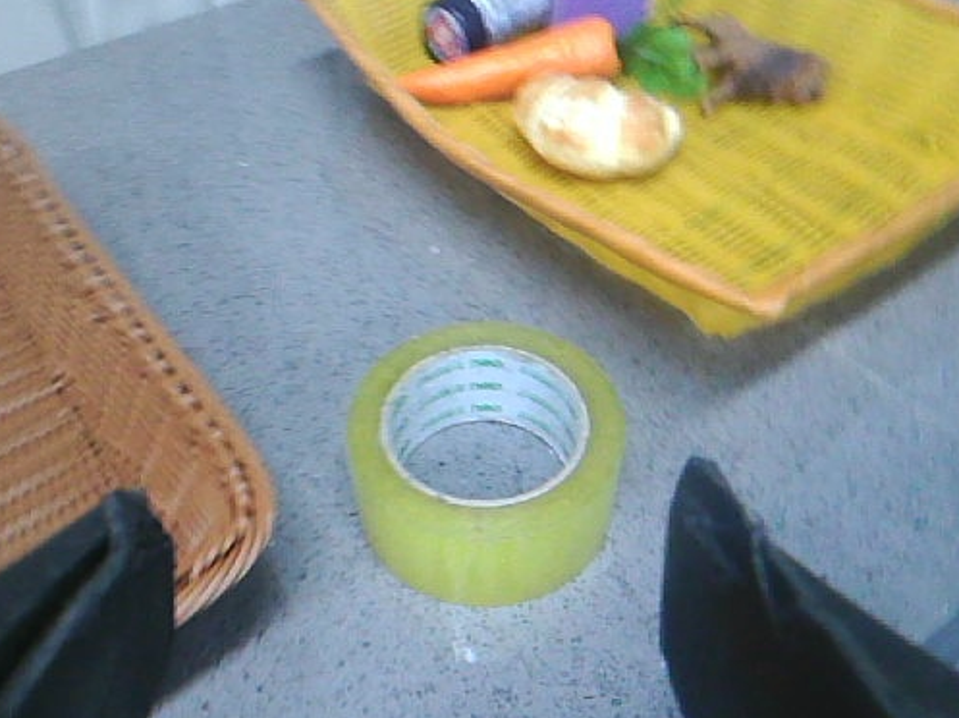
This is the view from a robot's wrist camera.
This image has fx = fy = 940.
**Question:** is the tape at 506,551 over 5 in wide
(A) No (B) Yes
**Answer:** A

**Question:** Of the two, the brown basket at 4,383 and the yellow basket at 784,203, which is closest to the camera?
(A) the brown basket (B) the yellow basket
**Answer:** A

